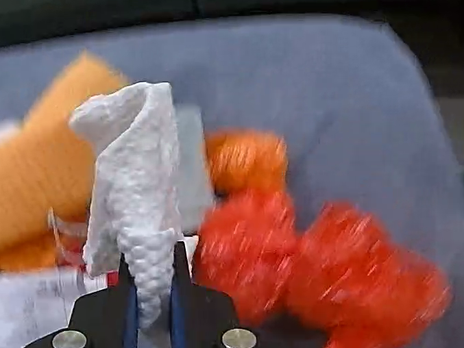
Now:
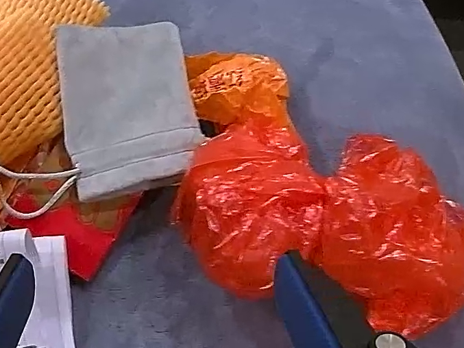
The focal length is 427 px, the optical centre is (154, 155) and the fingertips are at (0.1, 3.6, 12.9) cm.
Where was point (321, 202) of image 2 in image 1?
[294, 254]
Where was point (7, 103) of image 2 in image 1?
[64, 174]
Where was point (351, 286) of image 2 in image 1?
[309, 320]
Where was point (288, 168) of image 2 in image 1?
[272, 230]
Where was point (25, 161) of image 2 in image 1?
[78, 215]
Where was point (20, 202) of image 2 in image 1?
[73, 246]
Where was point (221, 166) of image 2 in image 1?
[223, 227]
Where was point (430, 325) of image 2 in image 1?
out of view
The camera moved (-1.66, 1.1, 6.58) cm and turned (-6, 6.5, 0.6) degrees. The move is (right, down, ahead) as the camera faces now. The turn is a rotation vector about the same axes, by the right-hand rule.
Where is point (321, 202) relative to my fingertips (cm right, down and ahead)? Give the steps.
In image 1: (294, 254)
Lens distortion: large, but it has little effect on this depth
With the camera's turn undone = (294, 254) rotated by (6, -6.5, -0.6) degrees = (241, 204)
Disparity in x = 241 - 321 = -80 px
Pixels from centre = 241 - 154 = 87 px
Depth = (focal length * move right - pixels from centre * move ahead) / disparity = (427 * (-1.66) - 87 * 6.58) / (-80) = (-708.82 - 572.46) / (-80) = -1281.28 / (-80) = 16.0 cm
Right of the camera ≈ 6.7 cm
Down from the camera ≈ 1.9 cm
From the fingertips = (right, down, depth) - fingertips = (6.7, 1.9, 16.0) - (0.1, 3.6, 12.9) = (6.6, -1.7, 3.1) cm
Would closing now pinch that exact spot? no
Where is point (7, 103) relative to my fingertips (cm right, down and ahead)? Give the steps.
In image 1: (64, 174)
Lens distortion: too large to triangulate
Depth ≈ 20.9 cm
Right of the camera ≈ -7.6 cm
Down from the camera ≈ -2.7 cm
From the fingertips = (right, down, depth) - fingertips = (-7.6, -2.7, 20.9) - (0.1, 3.6, 12.9) = (-7.7, -6.3, 8.0) cm
Would closing now pinch that exact spot? no
